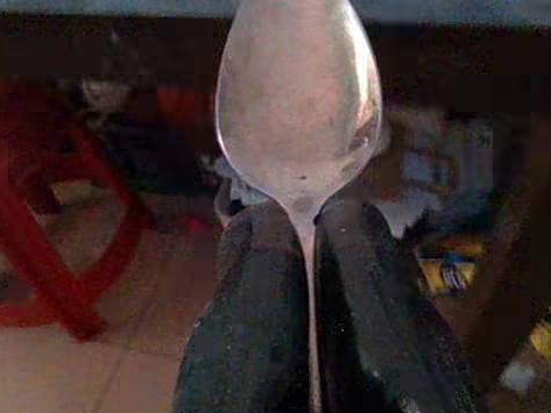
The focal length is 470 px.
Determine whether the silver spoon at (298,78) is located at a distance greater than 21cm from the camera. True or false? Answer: false
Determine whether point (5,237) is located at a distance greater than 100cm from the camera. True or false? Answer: false
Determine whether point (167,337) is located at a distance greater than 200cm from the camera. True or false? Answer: false
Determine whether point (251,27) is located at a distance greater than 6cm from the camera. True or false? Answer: true
